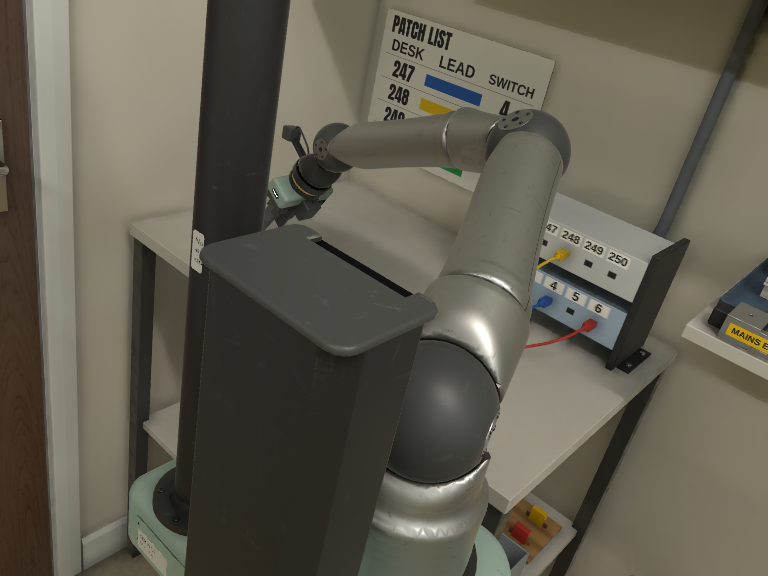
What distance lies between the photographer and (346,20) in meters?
1.453

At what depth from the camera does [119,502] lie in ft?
5.279

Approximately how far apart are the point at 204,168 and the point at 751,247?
3.222ft

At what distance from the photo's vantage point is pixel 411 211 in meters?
1.591

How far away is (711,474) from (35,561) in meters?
1.405

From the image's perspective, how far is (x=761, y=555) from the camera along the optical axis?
1.248 meters

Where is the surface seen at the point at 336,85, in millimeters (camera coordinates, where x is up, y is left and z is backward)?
(447, 105, -1518)

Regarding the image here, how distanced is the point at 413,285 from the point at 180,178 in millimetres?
494

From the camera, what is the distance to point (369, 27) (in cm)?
151.3

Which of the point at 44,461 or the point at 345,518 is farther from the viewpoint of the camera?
the point at 44,461

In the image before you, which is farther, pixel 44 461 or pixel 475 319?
pixel 44 461

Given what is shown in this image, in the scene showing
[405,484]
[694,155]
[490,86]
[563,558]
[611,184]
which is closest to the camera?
[405,484]

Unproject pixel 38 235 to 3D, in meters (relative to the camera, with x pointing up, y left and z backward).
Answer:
(0.088, 0.580, -1.155)

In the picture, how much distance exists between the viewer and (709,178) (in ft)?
3.770

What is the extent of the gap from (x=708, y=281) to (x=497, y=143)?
0.609 metres

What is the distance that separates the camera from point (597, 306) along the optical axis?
1110 mm

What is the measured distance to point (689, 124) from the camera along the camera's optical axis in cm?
114.9

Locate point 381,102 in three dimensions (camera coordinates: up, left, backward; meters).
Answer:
(0.421, 0.006, -1.562)

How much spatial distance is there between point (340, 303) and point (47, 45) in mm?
890

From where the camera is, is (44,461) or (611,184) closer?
(611,184)

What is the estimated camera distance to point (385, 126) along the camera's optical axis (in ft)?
3.195

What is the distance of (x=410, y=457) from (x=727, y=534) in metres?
1.028

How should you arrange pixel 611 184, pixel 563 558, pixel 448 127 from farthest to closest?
pixel 563 558 > pixel 611 184 > pixel 448 127
